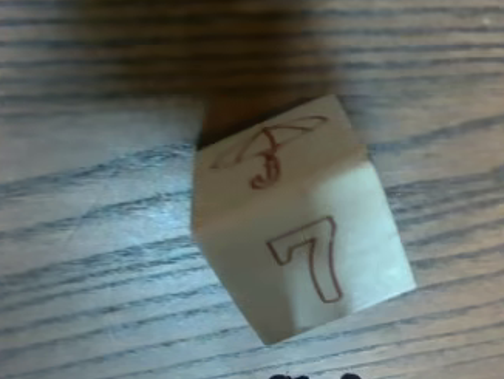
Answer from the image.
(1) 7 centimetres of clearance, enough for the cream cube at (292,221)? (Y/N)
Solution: Y
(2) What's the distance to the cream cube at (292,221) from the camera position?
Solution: Roughly 7.9 centimetres
